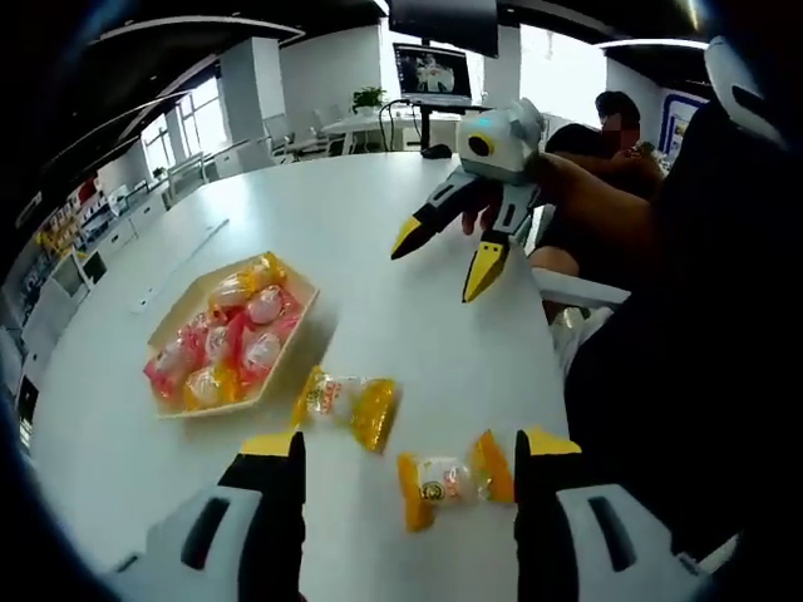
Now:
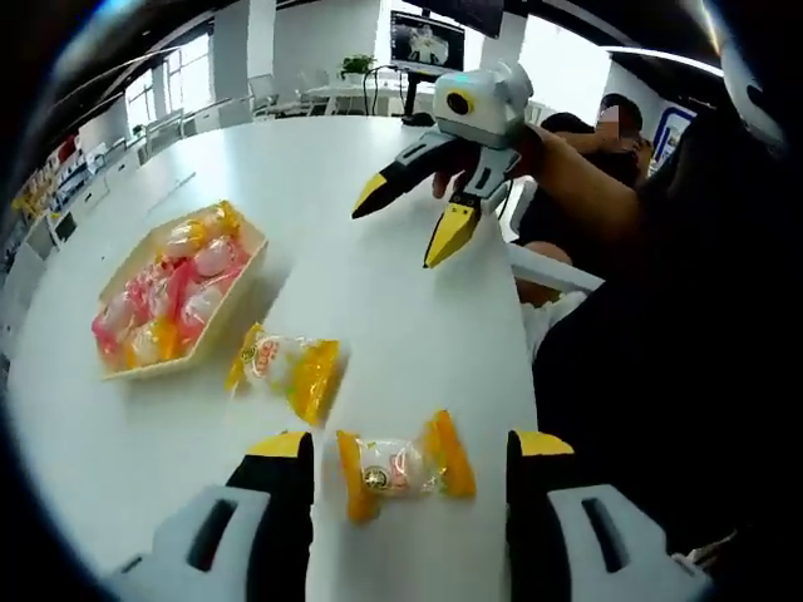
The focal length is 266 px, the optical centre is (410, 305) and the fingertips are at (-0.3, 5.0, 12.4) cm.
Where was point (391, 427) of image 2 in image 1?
[444, 448]
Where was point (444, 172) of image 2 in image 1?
[472, 210]
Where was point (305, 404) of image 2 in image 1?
[367, 435]
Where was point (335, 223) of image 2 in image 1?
[374, 265]
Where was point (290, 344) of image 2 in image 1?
[351, 383]
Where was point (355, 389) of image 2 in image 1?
[409, 419]
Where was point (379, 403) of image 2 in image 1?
[431, 429]
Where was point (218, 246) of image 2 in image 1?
[269, 296]
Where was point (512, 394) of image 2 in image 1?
[546, 413]
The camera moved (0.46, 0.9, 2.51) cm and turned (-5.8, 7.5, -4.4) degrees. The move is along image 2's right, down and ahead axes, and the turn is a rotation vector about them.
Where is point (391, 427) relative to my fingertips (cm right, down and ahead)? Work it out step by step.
In image 1: (444, 448)
Lens distortion: too large to triangulate
Depth by eye ~ 14.2 cm
Right of the camera ~ -1.1 cm
Down from the camera ~ 7.1 cm
Offset = (right, down, depth) - fingertips = (-1.1, 7.1, 14.2) - (-0.3, 5.0, 12.4) = (-0.8, 2.1, 1.8) cm
Would the fingertips close on that exact spot? no
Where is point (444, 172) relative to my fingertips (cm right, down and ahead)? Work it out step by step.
In image 1: (472, 210)
Lens distortion: too large to triangulate
Depth by eye ~ 25.1 cm
Right of the camera ~ 3.6 cm
Down from the camera ~ -13.9 cm
Offset = (right, down, depth) - fingertips = (3.6, -13.9, 25.1) - (-0.3, 5.0, 12.4) = (3.9, -18.9, 12.7) cm
Would the fingertips close on that exact spot? no
